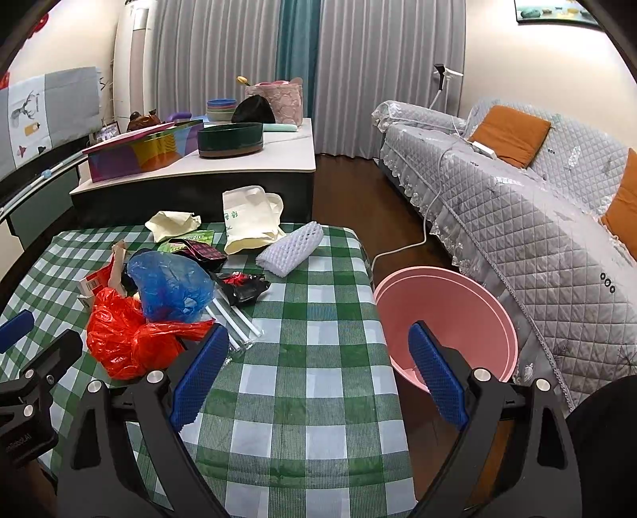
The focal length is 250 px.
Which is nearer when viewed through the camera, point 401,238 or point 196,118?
point 196,118

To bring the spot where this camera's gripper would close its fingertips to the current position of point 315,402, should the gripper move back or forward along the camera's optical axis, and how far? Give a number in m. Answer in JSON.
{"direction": "forward", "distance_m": 0.055}

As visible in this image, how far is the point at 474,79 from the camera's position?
4.415 feet

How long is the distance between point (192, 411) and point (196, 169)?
406mm

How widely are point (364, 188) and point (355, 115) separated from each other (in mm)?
899

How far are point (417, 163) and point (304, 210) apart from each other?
0.892 meters

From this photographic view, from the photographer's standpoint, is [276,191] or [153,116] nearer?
[276,191]

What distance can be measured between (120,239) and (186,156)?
0.230m

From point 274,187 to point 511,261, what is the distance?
59.1 cm

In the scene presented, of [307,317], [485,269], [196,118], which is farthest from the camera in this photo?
[196,118]

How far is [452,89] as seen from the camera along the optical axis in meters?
1.585

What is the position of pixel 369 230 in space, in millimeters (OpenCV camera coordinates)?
(226, -135, 1057)

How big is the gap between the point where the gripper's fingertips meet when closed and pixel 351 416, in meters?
0.107

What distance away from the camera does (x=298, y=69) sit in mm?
1537

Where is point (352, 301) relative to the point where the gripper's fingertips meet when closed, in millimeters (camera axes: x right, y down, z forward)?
(39, 10, 155)

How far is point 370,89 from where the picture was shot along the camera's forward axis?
171.1cm

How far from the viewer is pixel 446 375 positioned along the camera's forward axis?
0.233ft

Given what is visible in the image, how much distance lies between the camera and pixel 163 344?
0.171 meters

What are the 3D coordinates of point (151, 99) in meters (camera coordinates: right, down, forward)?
(-1.438, -1.400, 1.388)

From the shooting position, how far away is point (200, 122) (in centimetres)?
49.6

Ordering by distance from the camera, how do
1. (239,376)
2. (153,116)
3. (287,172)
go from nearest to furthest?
(239,376) → (287,172) → (153,116)

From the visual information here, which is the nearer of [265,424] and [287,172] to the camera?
[265,424]

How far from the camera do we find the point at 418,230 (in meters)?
1.095

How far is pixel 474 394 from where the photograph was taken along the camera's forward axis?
6.0 cm

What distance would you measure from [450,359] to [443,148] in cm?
102.8

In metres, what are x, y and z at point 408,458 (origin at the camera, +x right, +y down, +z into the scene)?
(0.073, 0.161, 0.141)

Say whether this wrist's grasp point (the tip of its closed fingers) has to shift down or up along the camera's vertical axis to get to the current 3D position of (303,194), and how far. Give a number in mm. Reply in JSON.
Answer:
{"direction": "up", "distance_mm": 146}
